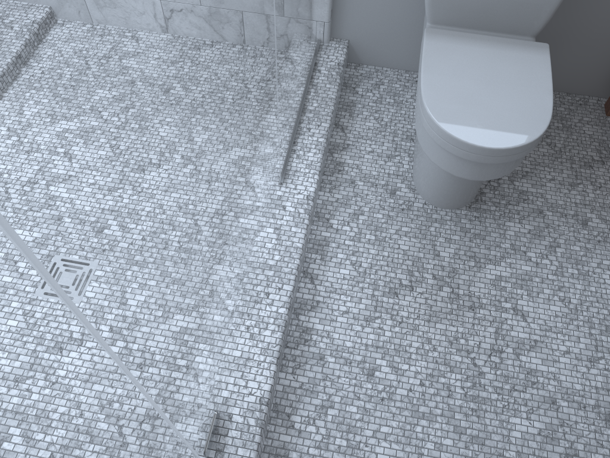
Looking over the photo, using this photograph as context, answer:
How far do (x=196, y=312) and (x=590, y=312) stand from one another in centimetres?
119

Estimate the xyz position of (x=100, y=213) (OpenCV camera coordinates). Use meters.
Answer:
(-0.80, -0.06, 2.06)

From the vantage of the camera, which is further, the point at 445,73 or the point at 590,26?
the point at 590,26

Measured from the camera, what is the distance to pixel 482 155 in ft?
4.34

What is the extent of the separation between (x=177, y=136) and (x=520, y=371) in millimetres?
1435

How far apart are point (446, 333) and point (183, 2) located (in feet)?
5.74

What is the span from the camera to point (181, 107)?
2.10m

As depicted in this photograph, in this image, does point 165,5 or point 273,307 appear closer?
point 273,307

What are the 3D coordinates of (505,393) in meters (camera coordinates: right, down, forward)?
(0.54, 0.45, 1.43)

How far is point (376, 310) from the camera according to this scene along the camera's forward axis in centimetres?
156

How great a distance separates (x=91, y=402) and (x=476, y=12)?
177cm

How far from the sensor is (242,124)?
2.03 meters

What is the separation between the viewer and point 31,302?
2074mm

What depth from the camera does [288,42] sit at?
245cm

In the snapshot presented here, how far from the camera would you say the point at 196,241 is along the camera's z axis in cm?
177

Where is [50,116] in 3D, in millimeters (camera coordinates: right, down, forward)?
(-1135, -501, 2355)

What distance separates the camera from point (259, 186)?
2.03 m

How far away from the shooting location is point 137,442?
1655 millimetres

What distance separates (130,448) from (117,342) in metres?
0.35

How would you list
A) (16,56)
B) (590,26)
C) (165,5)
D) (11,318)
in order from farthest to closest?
(16,56)
(165,5)
(11,318)
(590,26)

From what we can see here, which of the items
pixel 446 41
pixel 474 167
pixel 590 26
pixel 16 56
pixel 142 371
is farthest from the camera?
pixel 16 56

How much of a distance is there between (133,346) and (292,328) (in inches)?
23.4
